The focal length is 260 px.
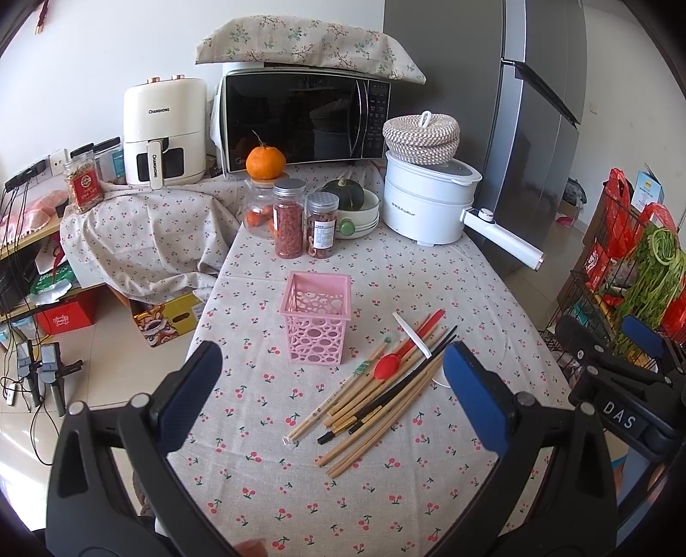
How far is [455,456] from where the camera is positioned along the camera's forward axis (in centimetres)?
22.6

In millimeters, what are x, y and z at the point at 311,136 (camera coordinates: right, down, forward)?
(-52, -343, 617)

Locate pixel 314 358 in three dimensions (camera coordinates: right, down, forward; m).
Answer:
(-0.022, 0.115, 0.325)

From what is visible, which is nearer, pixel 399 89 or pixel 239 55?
pixel 239 55

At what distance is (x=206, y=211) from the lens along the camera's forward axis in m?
0.588

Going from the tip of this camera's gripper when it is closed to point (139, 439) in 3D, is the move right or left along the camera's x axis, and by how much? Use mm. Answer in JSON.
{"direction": "left", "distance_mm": 52}

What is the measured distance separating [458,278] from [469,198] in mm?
185

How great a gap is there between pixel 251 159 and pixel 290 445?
498mm

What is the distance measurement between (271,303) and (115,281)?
0.484 m

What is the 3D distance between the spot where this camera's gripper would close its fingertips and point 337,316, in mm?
145

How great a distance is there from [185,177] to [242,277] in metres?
0.346

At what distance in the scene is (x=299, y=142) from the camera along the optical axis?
0.614 metres

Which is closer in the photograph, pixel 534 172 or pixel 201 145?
pixel 201 145

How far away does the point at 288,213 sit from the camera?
459 millimetres

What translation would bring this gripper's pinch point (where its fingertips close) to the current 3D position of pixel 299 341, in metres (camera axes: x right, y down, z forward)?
(-0.037, 0.051, 0.174)

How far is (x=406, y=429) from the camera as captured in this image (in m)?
0.262

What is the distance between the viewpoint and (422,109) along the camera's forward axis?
722 mm

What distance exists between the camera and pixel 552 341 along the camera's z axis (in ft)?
1.448

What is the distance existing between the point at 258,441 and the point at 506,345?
39.9 cm

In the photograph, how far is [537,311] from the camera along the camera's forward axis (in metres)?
0.872

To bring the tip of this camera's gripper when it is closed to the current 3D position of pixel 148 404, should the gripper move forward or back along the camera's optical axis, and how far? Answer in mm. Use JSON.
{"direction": "back", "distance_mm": 70}

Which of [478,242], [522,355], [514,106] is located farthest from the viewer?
[478,242]

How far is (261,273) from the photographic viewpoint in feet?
1.562

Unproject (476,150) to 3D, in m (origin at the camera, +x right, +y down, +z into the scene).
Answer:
(0.409, -0.336, 0.610)

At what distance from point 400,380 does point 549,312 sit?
1049mm

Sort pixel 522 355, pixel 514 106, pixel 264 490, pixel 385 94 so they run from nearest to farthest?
pixel 264 490, pixel 522 355, pixel 514 106, pixel 385 94

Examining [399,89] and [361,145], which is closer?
[361,145]
